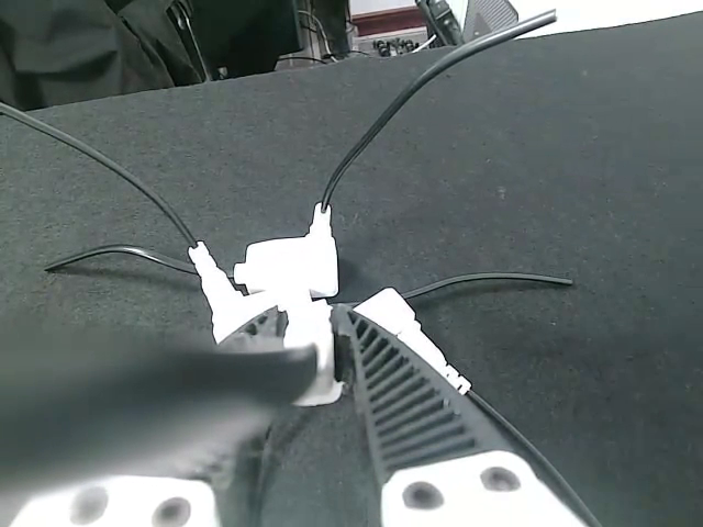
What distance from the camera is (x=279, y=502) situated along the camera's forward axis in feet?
0.70

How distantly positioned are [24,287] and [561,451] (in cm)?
30.0

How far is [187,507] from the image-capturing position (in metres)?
0.07

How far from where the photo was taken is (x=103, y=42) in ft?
1.59

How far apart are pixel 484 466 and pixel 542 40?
1.260ft

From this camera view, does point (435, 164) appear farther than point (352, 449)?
Yes

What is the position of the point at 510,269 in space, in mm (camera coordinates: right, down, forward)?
(89, 8, 268)

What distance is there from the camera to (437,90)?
36.0cm

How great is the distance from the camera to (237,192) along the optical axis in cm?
32.2

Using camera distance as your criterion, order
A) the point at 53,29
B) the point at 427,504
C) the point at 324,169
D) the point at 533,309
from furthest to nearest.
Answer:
the point at 53,29 → the point at 324,169 → the point at 533,309 → the point at 427,504

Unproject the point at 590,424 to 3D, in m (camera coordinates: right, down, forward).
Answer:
(0.107, 0.074, 0.218)

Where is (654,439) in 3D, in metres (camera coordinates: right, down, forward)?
(0.131, 0.078, 0.211)

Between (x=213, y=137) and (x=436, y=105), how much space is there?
15.9 centimetres

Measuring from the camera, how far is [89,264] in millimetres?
301

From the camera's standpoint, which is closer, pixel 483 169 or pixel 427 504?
pixel 427 504

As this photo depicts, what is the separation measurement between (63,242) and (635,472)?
32.9 cm

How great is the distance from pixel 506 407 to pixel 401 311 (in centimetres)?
6.4

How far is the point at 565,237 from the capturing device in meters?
0.28

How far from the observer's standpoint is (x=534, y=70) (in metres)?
0.36

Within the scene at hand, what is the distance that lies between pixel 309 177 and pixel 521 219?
0.436 ft

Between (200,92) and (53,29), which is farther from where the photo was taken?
(53,29)

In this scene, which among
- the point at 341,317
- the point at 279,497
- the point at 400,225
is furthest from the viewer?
the point at 400,225

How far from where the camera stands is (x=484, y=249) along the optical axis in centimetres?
27.7
